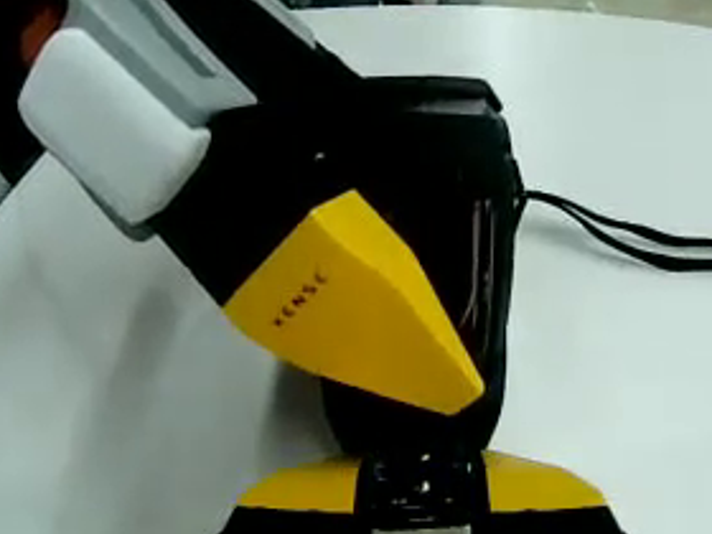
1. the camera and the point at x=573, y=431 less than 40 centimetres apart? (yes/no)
Yes
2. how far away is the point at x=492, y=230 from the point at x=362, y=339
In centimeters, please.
It's about 4.0 centimetres.
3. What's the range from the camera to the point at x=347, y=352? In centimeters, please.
Looks like 10.3 centimetres.
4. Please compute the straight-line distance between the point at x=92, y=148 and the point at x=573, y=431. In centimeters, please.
It's about 14.7 centimetres.
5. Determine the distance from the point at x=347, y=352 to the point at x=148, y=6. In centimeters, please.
About 8.1 centimetres, straight-line.
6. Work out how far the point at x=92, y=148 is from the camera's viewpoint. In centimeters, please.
Looks like 8.6 centimetres.
